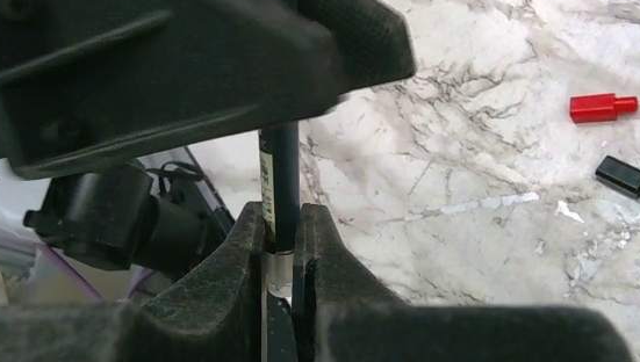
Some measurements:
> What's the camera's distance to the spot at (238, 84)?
approx. 8.3 centimetres
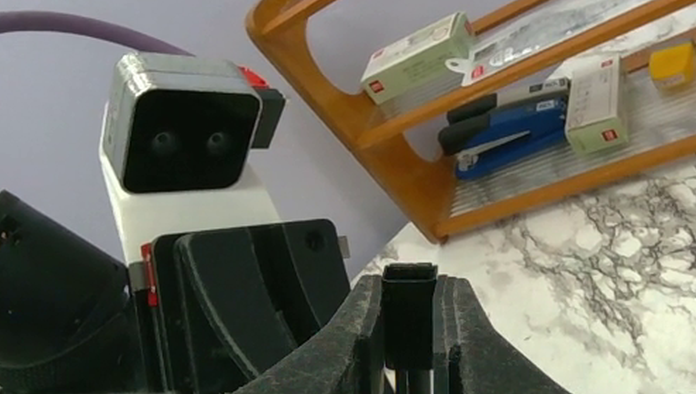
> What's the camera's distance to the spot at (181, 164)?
approx. 21.4 centimetres
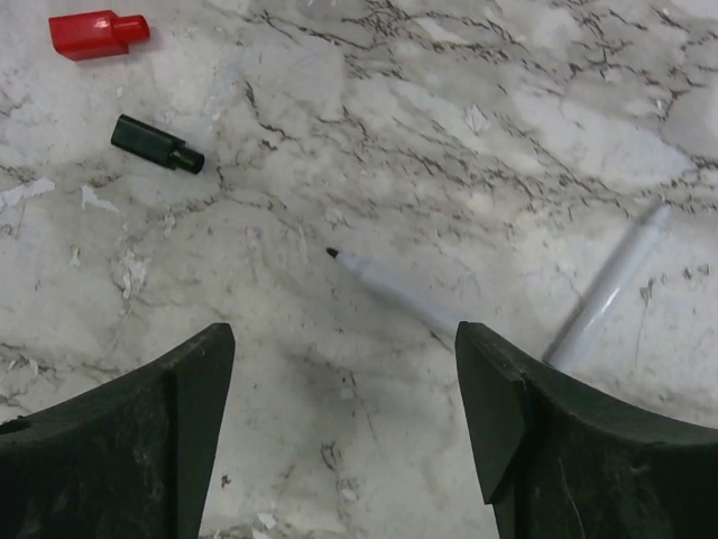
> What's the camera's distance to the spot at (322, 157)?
approx. 19.5 centimetres
